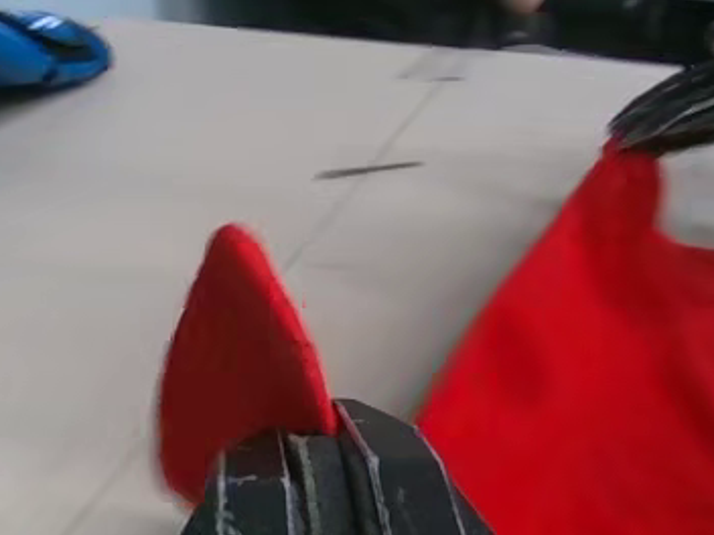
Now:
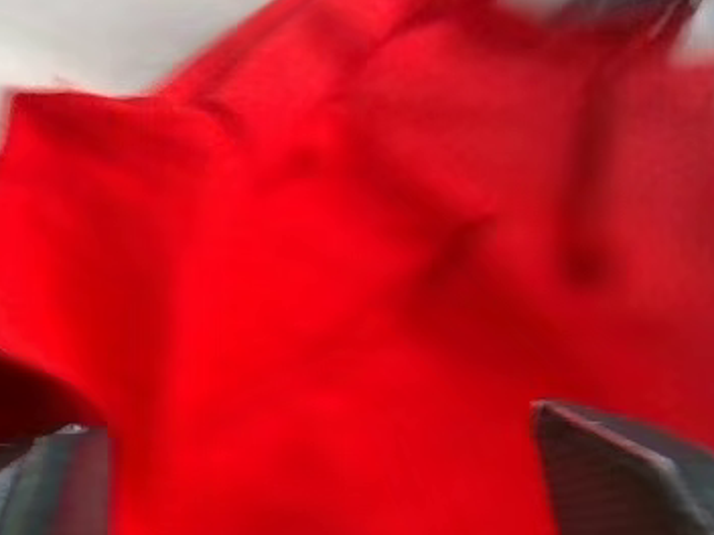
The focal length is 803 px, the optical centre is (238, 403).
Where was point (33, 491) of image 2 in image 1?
on the gripper
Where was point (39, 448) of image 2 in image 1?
on the gripper
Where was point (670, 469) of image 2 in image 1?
on the gripper
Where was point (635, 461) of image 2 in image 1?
on the gripper
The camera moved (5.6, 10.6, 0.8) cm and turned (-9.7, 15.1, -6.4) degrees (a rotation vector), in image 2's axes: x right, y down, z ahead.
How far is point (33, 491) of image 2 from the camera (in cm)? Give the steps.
In image 1: it moves with the camera, so can't triangulate
Depth ≈ 7.1 cm
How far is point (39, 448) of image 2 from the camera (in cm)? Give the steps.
In image 1: it moves with the camera, so can't triangulate
Depth ≈ 7.8 cm
